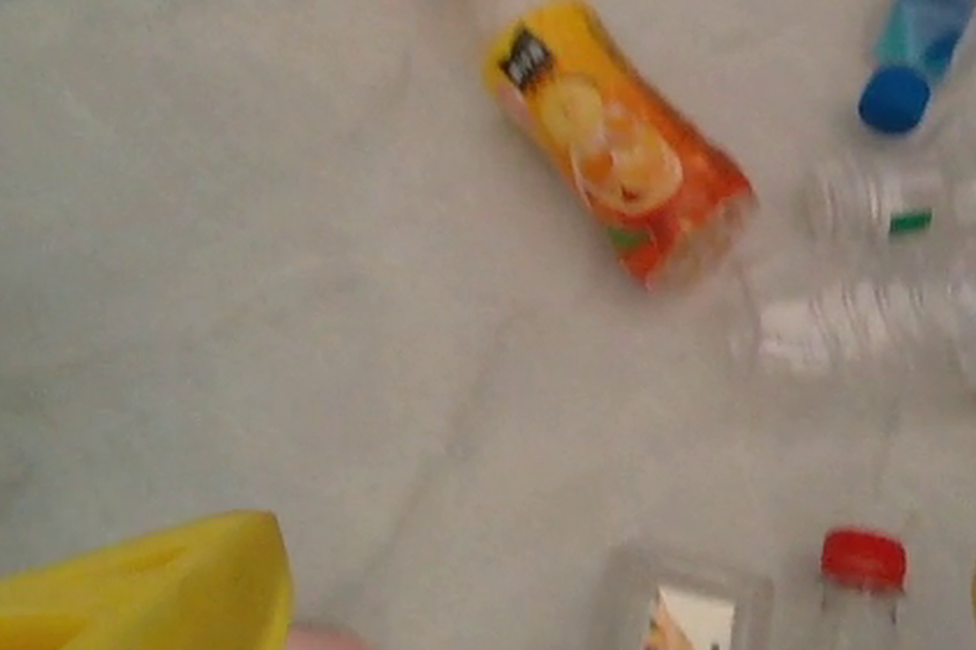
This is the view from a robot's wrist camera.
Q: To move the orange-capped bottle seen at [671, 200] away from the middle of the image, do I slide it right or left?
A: Right
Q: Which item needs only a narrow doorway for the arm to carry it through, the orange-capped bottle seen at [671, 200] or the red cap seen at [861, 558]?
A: The red cap
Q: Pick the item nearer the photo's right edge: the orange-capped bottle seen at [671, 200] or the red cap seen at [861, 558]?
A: The red cap
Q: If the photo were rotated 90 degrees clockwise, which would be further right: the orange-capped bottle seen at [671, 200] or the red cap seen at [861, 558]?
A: The orange-capped bottle
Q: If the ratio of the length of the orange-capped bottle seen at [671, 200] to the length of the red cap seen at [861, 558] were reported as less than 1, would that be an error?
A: Yes
